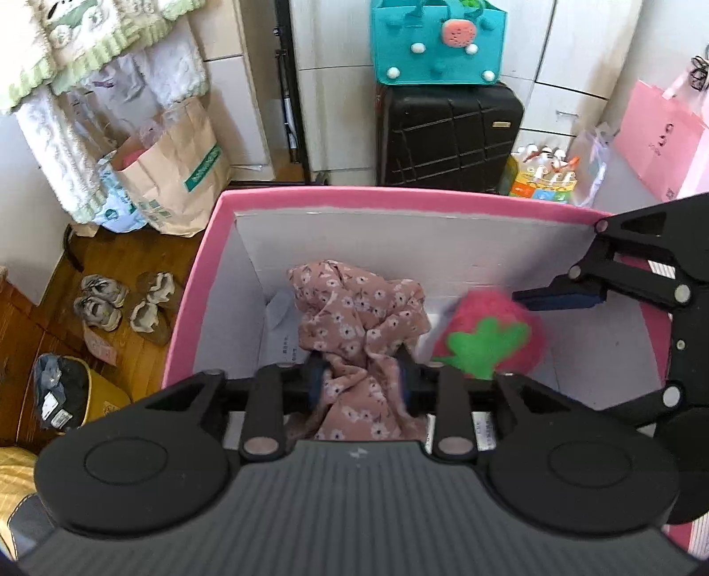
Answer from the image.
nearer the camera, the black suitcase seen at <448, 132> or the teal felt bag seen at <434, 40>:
the teal felt bag
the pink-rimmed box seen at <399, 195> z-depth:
136 mm
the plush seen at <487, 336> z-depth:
178 mm
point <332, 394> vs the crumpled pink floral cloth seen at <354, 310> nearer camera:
point <332, 394>
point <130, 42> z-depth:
438 mm
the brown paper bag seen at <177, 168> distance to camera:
753 mm
